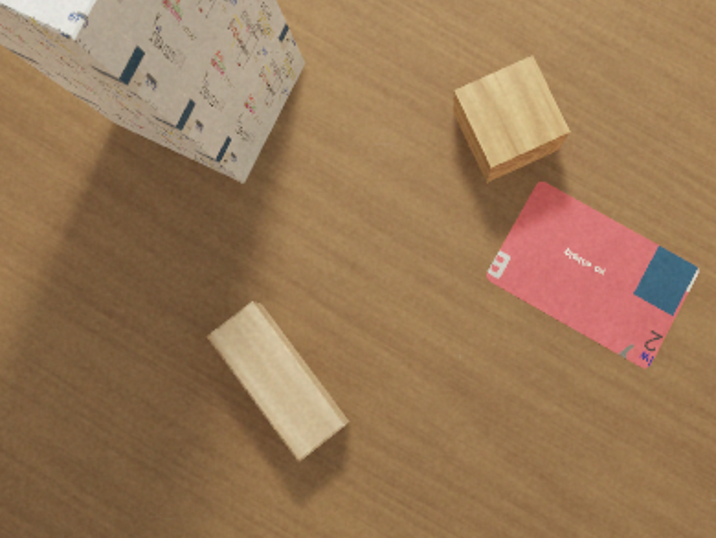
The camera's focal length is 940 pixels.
Input: Depth to the block at 509,118, please. Round it.
Output: 0.40 m.
Input: What's the as-the-crow-flies distance from the spot at 162,30 to the block at 509,118? Round it.
Output: 0.17 m.
Input: What distance separates the spot at 235,76 from the card at 593,274? Round it.
Output: 0.19 m.
Input: which is deeper the spot at 267,81 or the spot at 162,30
Output: The spot at 267,81.
Input: How far from the camera would you say the card at 593,274 is? Round it.
Output: 0.43 m.
Input: Okay, the spot at 235,76 versus the spot at 593,24: which one's closer to the camera?
Output: The spot at 235,76.
